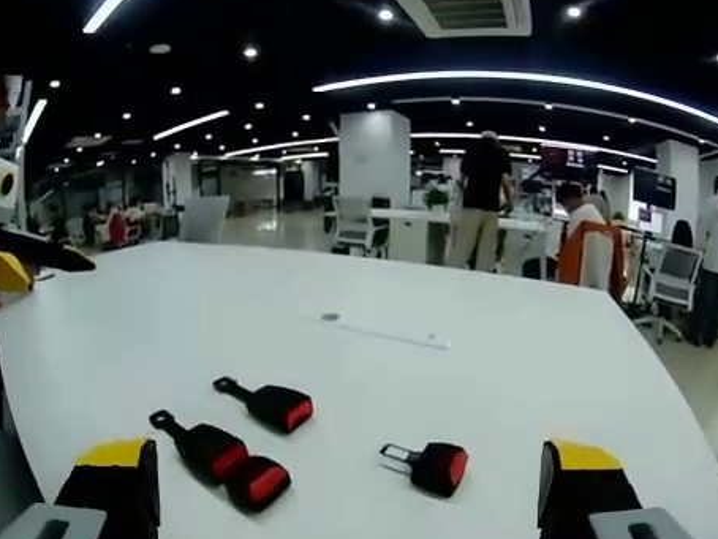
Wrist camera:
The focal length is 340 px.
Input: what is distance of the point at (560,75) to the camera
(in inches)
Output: 117.6 in
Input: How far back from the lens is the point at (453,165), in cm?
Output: 574.5 cm
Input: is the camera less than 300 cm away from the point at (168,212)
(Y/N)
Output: N
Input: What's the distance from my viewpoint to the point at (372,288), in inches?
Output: 37.0 in
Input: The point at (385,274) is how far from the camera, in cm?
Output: 111.3 cm
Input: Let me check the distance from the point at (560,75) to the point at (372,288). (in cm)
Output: 398.8 cm
